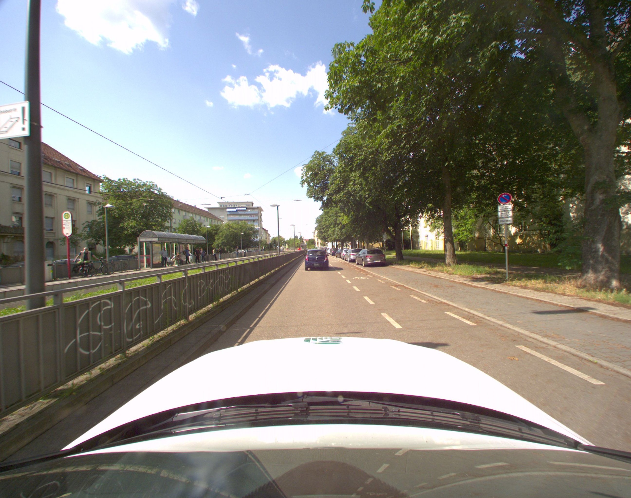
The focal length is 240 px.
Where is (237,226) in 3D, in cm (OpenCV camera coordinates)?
(-2516, -635, 7254)

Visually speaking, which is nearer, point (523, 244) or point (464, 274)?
point (464, 274)

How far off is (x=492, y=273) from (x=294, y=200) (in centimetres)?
2581

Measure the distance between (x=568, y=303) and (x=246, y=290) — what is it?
27.4 feet

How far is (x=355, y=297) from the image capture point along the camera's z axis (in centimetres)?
730

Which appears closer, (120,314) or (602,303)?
(120,314)

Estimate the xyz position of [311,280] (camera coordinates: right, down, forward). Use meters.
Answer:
(-0.38, 1.59, 11.33)

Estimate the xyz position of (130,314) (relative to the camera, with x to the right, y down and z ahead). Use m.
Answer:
(-2.41, 0.83, 3.00)

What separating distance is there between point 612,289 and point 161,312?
10176 millimetres

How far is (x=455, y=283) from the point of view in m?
9.07

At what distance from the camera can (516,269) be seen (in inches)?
462

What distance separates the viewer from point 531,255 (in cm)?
2041

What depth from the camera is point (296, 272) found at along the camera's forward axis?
49.9ft

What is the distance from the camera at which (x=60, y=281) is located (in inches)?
453

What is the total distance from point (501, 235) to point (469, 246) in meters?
7.20

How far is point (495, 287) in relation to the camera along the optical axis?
7.91 metres

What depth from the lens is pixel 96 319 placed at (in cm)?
253

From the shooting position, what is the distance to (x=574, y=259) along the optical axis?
23.0ft

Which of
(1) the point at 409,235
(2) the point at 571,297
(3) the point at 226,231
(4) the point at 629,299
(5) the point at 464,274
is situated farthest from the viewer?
(3) the point at 226,231

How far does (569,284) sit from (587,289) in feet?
2.56

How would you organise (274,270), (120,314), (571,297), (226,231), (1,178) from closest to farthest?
(120,314) → (571,297) → (274,270) → (1,178) → (226,231)

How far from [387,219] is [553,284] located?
15555mm

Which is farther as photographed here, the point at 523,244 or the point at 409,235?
the point at 409,235
